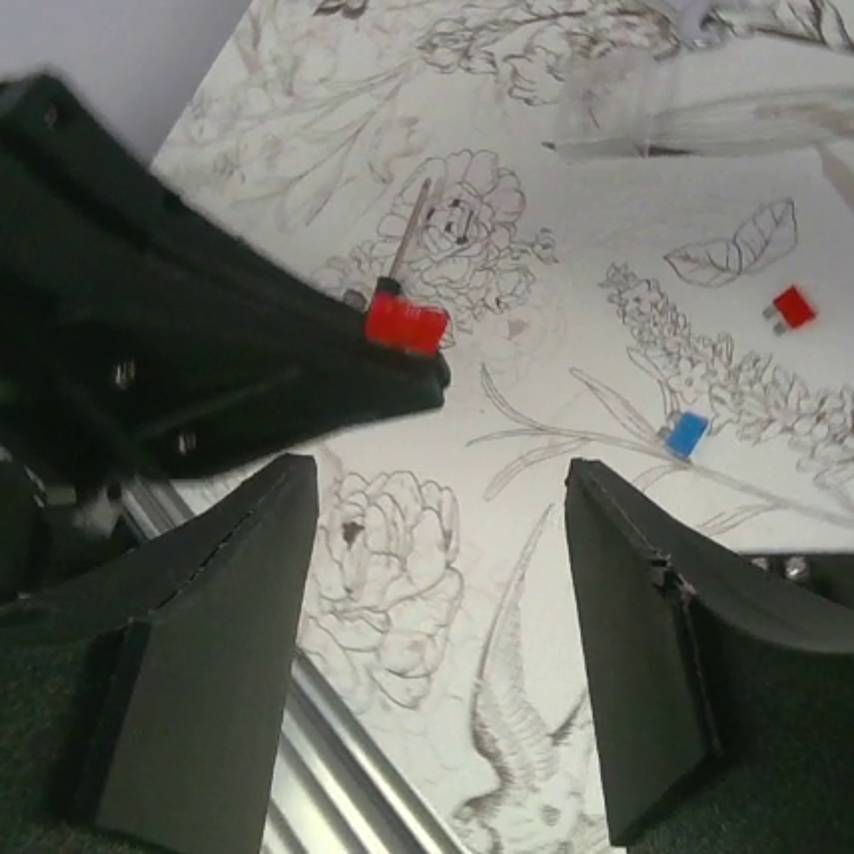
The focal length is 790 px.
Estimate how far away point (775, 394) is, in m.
0.36
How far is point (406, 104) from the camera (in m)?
0.56
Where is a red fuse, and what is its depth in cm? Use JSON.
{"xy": [408, 326], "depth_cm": 19.6}
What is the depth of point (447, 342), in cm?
47.1
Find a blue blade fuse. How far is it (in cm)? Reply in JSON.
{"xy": [691, 426], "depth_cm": 37.3}
